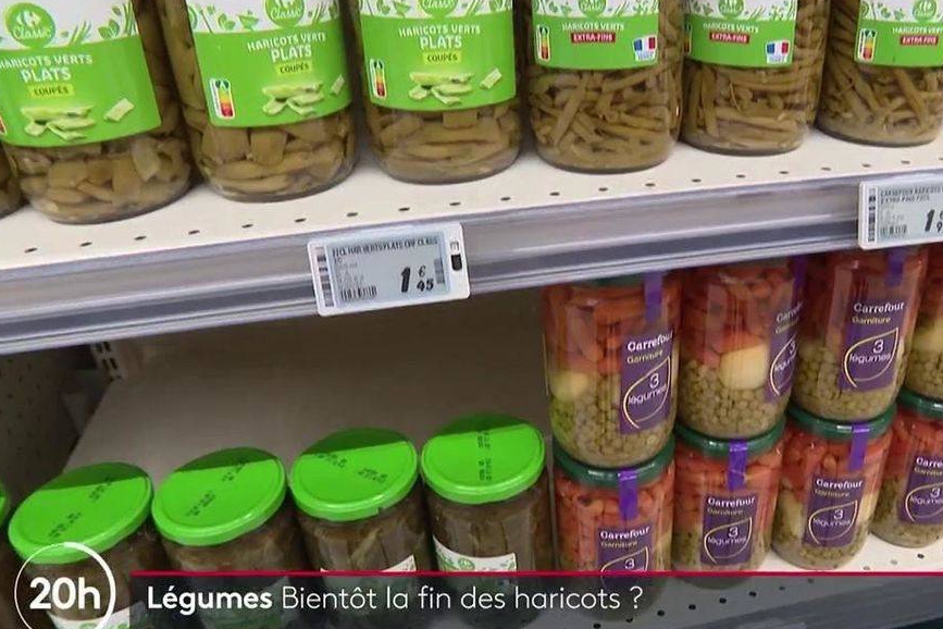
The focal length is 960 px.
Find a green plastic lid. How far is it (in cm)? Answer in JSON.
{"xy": [81, 513], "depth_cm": 56.2}
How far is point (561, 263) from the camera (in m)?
0.50
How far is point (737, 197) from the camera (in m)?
0.51
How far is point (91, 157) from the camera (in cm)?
47.7
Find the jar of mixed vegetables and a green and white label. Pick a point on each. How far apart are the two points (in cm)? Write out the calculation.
Jar of mixed vegetables: pixel (611, 367), depth ≈ 57.5 cm
Green and white label: pixel (269, 49), depth ≈ 46.8 cm
Difference across the image ≈ 23.4 cm
Depth difference = 57.5 - 46.8 = 10.7 cm
Total distance = sqrt(difference across the image^2 + depth difference^2) = sqrt(23.4^2 + 10.7^2) = 25.7 cm
